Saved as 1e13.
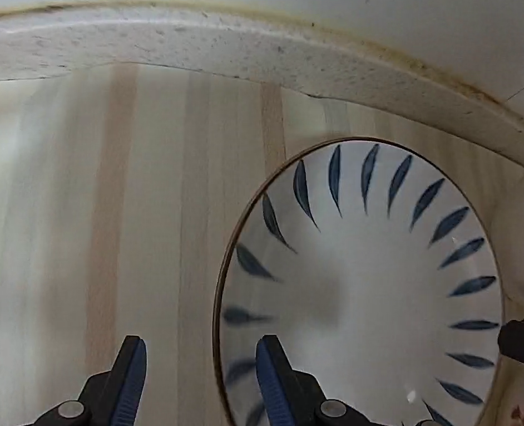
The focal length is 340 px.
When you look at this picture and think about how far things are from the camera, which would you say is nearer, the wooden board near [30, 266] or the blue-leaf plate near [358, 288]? the wooden board
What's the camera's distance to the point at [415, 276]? ~6.9 in
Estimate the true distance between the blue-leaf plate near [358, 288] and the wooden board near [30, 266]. ~6.1 in
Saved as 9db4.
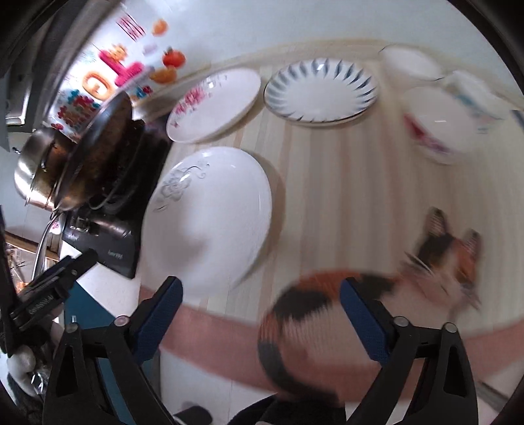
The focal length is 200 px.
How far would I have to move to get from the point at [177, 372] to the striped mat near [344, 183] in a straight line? ~13.6 in
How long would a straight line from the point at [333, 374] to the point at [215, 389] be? ~6.1 in
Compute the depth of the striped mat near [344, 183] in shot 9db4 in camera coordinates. ~8.7 in
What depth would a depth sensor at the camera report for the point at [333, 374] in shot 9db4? ~6.3 in
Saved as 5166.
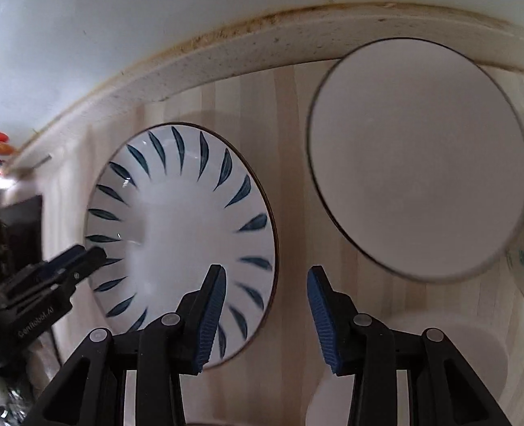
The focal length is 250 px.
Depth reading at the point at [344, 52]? ~5.8 in
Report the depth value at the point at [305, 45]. ~5.7 in
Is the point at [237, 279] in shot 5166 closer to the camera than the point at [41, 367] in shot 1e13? no
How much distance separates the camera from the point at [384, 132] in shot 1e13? ~8.3 in
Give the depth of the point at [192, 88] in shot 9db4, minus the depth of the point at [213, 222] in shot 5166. 9.0 in
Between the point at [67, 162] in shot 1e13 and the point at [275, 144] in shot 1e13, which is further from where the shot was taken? the point at [275, 144] in shot 1e13
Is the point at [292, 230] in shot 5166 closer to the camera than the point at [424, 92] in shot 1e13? yes
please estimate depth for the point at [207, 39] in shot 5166 ~5.6 in
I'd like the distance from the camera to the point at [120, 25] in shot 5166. ~4.4 in
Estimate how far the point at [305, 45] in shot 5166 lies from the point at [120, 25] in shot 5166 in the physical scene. ~5.1 in
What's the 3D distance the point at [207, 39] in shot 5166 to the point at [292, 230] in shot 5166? ~5.8 in
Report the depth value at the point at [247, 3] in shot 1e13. ~6.2 in
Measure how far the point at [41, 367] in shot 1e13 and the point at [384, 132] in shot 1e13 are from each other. ~9.2 in
